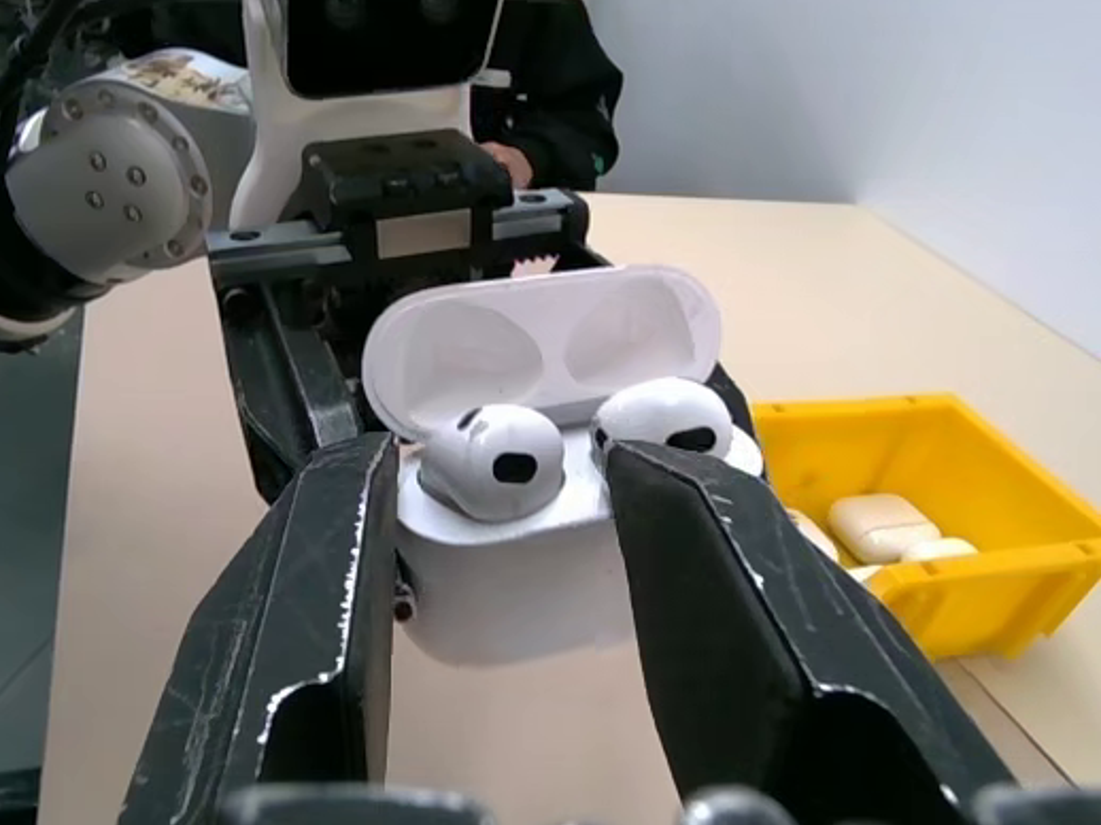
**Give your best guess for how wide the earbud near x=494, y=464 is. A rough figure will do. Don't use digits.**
Two centimetres

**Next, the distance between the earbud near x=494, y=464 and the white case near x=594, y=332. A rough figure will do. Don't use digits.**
Three centimetres

